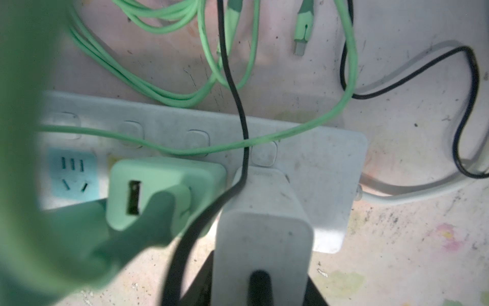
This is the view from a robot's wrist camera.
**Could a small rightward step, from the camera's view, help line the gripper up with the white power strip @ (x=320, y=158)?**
Yes

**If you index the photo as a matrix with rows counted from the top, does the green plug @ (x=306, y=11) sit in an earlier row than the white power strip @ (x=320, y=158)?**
Yes

